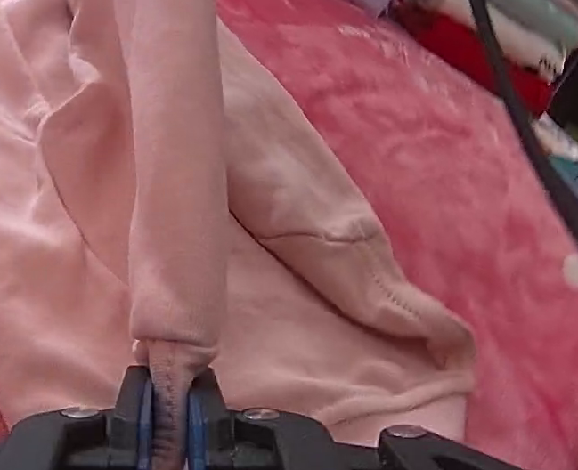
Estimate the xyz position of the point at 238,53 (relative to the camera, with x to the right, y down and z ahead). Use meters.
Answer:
(-0.024, -0.092, 0.328)

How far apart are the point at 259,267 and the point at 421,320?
69mm

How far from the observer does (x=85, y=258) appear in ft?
0.625

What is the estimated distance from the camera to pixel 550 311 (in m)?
0.368

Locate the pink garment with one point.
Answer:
[165, 190]

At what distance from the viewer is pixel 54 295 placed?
6.84 inches

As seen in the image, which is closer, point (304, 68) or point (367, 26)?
point (304, 68)

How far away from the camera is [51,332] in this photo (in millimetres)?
164

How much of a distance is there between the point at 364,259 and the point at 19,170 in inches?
5.53

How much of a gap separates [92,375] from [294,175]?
0.140m

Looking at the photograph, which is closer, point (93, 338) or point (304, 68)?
point (93, 338)

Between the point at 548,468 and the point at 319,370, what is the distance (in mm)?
120

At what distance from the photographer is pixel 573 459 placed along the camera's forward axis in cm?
27.3

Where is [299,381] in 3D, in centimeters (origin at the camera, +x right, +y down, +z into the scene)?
(0.4, 4.5, 20.4)

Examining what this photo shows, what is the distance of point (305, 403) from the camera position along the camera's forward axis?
0.200 metres

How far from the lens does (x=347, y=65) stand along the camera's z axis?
477 millimetres

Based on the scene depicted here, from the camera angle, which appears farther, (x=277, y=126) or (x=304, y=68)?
(x=304, y=68)

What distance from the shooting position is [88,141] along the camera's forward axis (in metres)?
0.209
